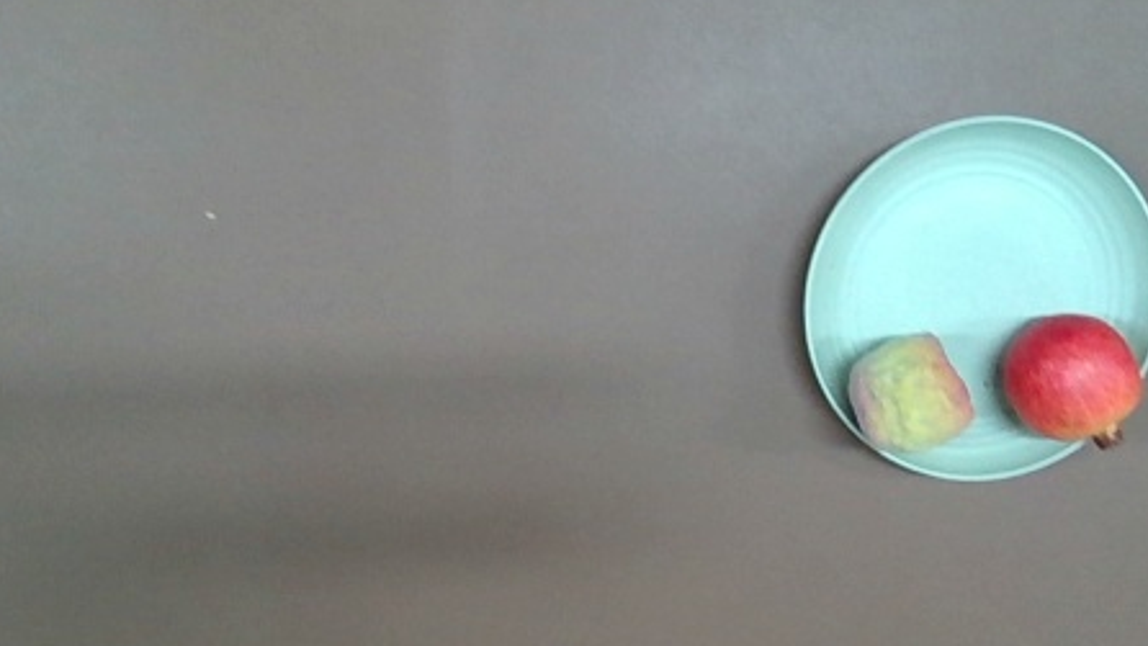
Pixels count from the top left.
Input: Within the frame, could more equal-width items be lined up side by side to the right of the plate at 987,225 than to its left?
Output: no
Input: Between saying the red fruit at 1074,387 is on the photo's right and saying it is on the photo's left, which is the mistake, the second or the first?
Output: the second
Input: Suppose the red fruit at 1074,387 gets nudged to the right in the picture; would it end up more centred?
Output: no
